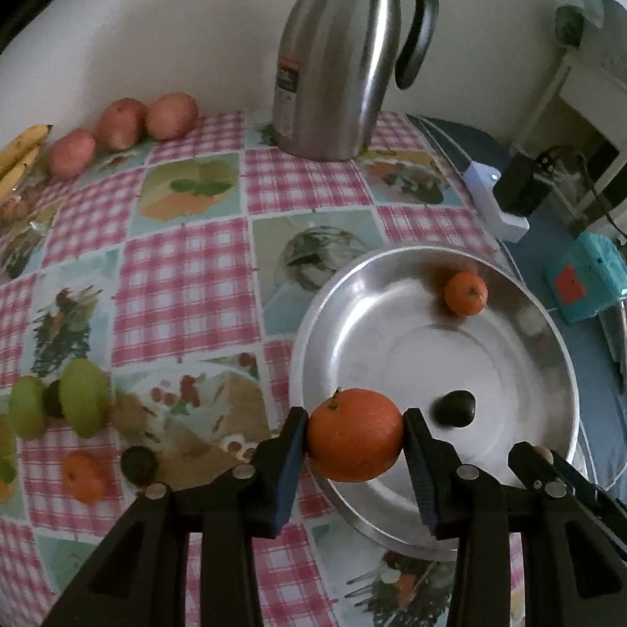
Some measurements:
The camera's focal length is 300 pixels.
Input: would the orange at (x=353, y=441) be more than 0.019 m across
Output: Yes.
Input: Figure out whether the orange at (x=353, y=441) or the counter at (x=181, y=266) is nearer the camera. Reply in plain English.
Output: The orange.
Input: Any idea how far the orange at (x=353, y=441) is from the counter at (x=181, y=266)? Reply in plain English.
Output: About 0.207 m.
